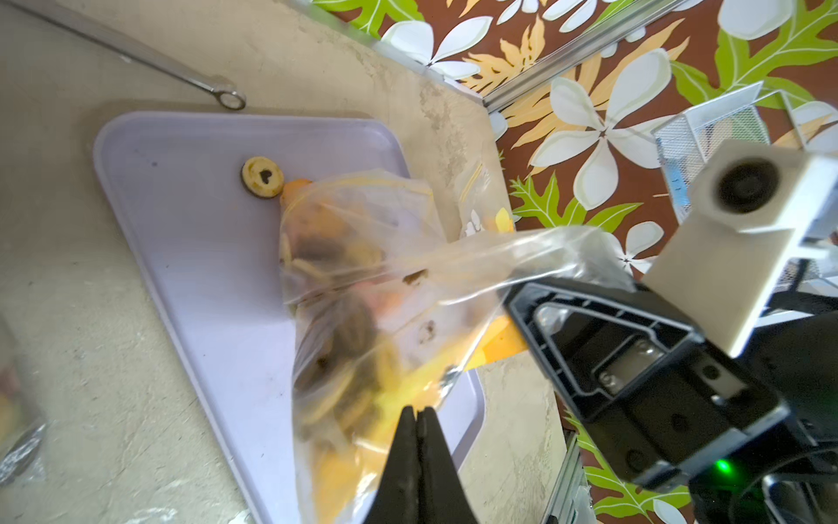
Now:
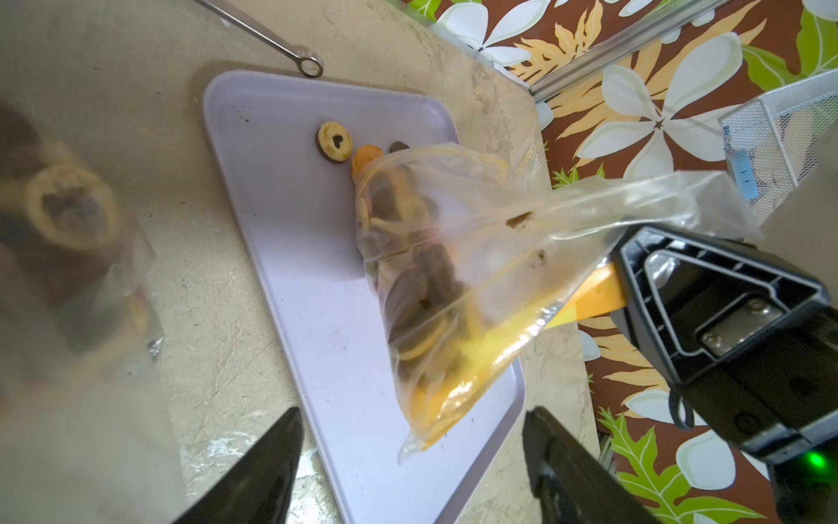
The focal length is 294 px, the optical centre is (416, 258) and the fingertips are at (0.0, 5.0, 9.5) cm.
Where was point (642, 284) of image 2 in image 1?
[536, 334]
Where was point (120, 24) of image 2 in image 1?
out of view
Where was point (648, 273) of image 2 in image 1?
[539, 323]
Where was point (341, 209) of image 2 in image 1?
[270, 247]
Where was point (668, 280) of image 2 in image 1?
[564, 325]
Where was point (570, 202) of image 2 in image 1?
[465, 257]
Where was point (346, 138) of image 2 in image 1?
[275, 172]
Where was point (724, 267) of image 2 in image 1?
[608, 315]
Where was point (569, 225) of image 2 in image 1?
[466, 279]
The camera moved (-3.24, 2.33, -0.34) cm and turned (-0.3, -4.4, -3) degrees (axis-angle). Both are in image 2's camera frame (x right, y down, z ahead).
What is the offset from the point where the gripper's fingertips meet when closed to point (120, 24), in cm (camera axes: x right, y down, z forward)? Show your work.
In image 1: out of view, so can't triangulate
Depth by eye ≈ 16.5 cm
Right of the camera ≈ -16.7 cm
Down from the camera ≈ -12.4 cm
Offset = (right, down, depth) - fingertips = (-16.7, -12.4, 16.5) - (0.0, 5.0, 9.5) = (-16.7, -17.4, 7.0) cm
Between the fingers? no
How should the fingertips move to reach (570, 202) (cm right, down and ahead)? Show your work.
In image 1: (465, 257)
Lens distortion: small
With the camera's turn undone = (465, 257) rotated by (0.3, 4.4, 3) degrees = (489, 259)
Disparity in x = 489 - 570 = -81 px
Pixels from centre = 489 - 416 = 73 px
Depth = (focal length * move right - pixels from centre * move ahead) / disparity = (294 * (-3.24) - 73 * (-0.34)) / (-81) = (-952.56 - (-24.82)) / (-81) = -927.74 / (-81) = 11.5 cm
Right of the camera = (x - centre x) * depth / focal length = (570 - 416) * 11.5 / 294 = 6.0 cm
Down from the camera = (y - centre y) * depth / focal length = (202 - 258) * 11.5 / 294 = -2.2 cm
Offset = (right, down, depth) - fingertips = (6.0, -2.2, 11.5) - (0.0, 5.0, 9.5) = (6.0, -7.2, 2.0) cm
Between the fingers? no
